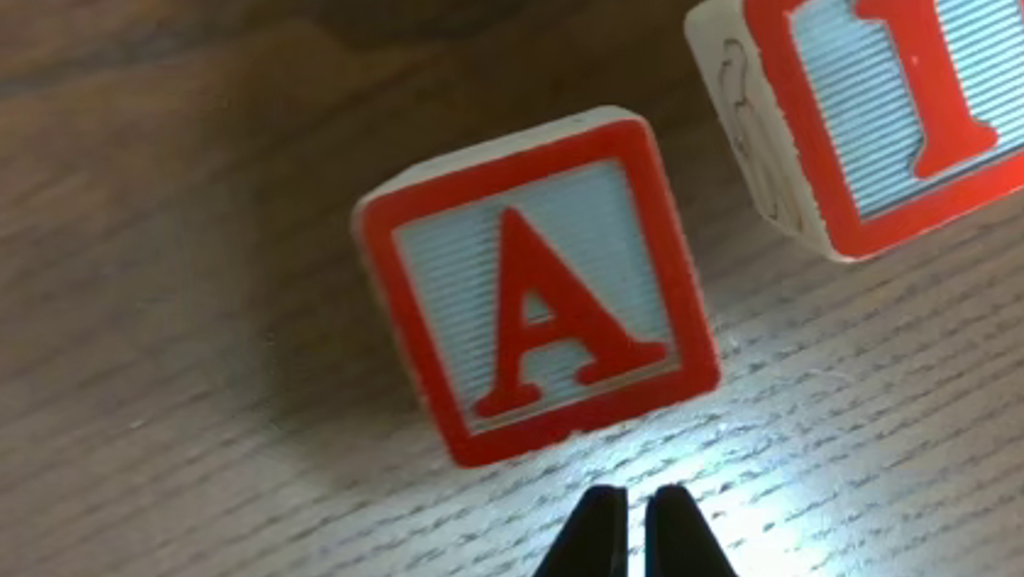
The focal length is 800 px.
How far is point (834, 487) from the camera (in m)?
0.120
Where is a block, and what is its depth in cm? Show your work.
Pixel: (524, 253)
Opposite edges: (398, 332), (683, 239)
Span in pixels = sqrt((683 - 398)**2 + (332 - 239)**2) = 300 px
Real span ~ 2.9 cm
Distance = focal length * real span / span in pixels = 800 * 2.9 / 300 = 7.7 cm
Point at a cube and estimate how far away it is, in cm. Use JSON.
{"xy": [883, 57], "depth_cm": 7.7}
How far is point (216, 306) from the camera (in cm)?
10.5
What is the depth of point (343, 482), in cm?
11.2
